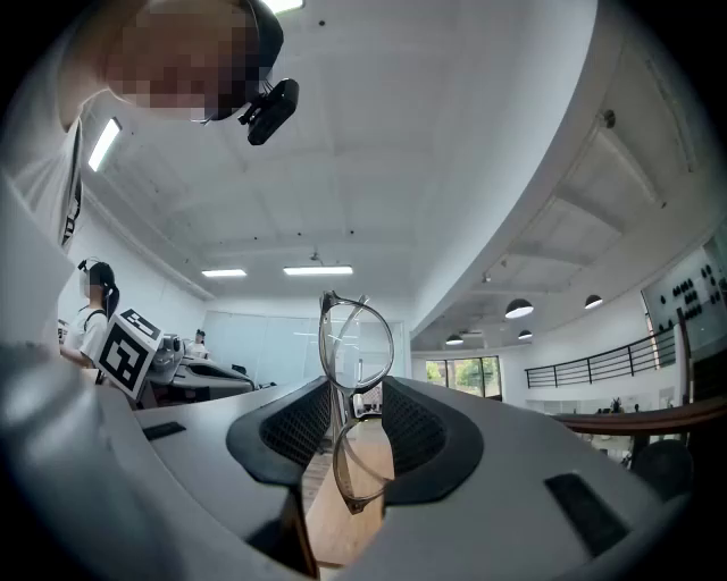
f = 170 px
the spot at pixel (361, 230) depth value (feet) ... 10.0
the spot at pixel (427, 311) depth from viewpoint (feet) ... 8.1
real distance the spot at pixel (416, 347) to the spot at pixel (373, 272) (feet) ... 10.8
the spot at pixel (259, 190) depth (feet) ... 7.5
farther item, the spot at pixel (517, 342) vs the spot at pixel (424, 224) ... spot at pixel (517, 342)
